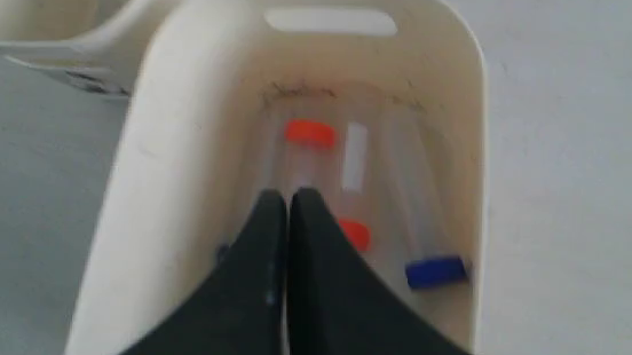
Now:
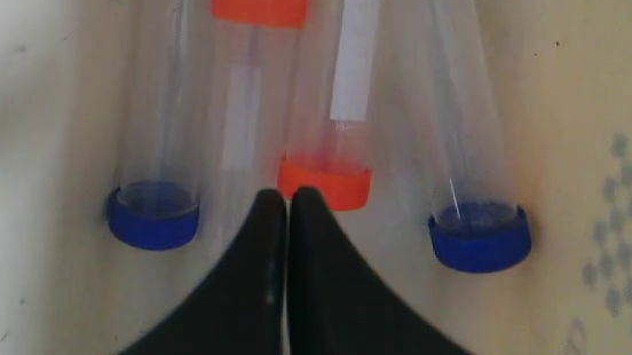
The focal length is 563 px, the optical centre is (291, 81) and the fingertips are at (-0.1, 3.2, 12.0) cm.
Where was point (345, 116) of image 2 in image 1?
[349, 186]
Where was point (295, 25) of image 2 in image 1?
[326, 145]
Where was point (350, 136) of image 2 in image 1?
[354, 200]
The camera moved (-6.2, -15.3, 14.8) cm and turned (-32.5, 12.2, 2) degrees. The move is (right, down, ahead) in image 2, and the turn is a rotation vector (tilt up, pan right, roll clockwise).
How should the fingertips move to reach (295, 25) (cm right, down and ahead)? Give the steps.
In image 1: (326, 145)
Lens distortion: small
Corrected for the turn = (326, 145) rotated by (32.5, -12.2, -2) degrees = (195, -195)
Parallax in y = -195 − 25 = -220 px
Pixels from centre = -195 − 81 = -276 px
Depth = (focal length × move down − pixels from centre × move ahead) ÷ parallax = (563 × (-15.3) − (-276) × 14.8) ÷ (-220) = (-8613.9 − (-4084.8)) ÷ (-220) = -4529.1 ÷ (-220) = 20.6 cm
Right of the camera = (x − centre x) × depth ÷ focal length = (295 − 291) × 20.6 ÷ 563 = 0.1 cm
Down from the camera = (y − centre y) × depth ÷ focal length = (25 − 81) × 20.6 ÷ 563 = -2.0 cm
From the fingertips = (right, down, depth) − fingertips = (0.1, -2.0, 20.6) − (-0.1, 3.2, 12.0) = (0.2, -5.2, 8.6) cm
Would the fingertips close on that exact spot? no
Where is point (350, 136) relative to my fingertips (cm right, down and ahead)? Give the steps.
In image 1: (354, 200)
Lens distortion: small
Corrected for the turn = (354, 200) rotated by (32.5, -12.2, -2) degrees = (229, -132)
Parallax in y = -132 − 136 = -268 px
Pixels from centre = -132 − 81 = -213 px
Depth = (focal length × move down − pixels from centre × move ahead) ÷ parallax = (563 × (-15.3) − (-213) × 14.8) ÷ (-268) = (-8613.9 − (-3152.4)) ÷ (-268) = -5461.5 ÷ (-268) = 20.4 cm
Right of the camera = (x − centre x) × depth ÷ focal length = (350 − 291) × 20.4 ÷ 563 = 2.1 cm
Down from the camera = (y − centre y) × depth ÷ focal length = (136 − 81) × 20.4 ÷ 563 = 2.0 cm
From the fingertips = (right, down, depth) − fingertips = (2.1, 2.0, 20.4) − (-0.1, 3.2, 12.0) = (2.2, -1.2, 8.4) cm
Would the fingertips close on that exact spot? no
